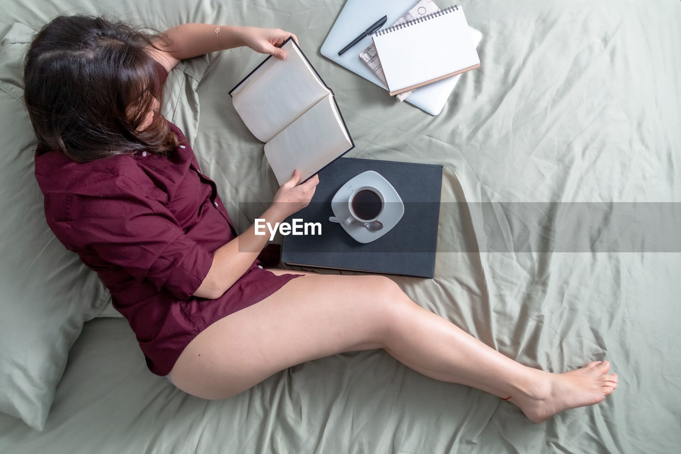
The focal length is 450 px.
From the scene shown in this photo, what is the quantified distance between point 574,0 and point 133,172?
99cm

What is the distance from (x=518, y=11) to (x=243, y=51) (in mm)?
628

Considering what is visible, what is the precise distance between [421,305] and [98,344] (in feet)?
2.25

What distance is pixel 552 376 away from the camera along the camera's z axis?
87 cm

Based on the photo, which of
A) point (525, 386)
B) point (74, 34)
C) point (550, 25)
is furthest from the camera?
point (550, 25)

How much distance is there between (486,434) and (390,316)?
0.30 metres

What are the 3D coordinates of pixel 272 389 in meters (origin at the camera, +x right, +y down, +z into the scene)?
(-0.14, 0.33, 0.93)

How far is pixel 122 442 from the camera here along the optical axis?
90 cm

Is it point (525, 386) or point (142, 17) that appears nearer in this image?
point (525, 386)

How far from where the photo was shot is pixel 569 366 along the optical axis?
0.90 meters

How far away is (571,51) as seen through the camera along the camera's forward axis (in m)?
0.99

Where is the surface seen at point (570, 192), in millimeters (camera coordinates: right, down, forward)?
(471, -71, 931)

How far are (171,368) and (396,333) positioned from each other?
1.36 ft

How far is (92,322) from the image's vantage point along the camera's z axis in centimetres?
98

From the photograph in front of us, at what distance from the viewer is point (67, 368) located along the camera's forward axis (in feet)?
3.13

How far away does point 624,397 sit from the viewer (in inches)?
33.7

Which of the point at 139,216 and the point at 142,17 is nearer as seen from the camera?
the point at 139,216

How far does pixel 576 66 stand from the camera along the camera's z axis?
979mm

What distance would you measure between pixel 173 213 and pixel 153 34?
1.55 ft

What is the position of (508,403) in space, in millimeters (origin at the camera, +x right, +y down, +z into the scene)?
(331, 347, 895)

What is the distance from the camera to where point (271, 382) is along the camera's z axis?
935mm

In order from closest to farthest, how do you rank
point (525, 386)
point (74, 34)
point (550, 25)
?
point (74, 34)
point (525, 386)
point (550, 25)
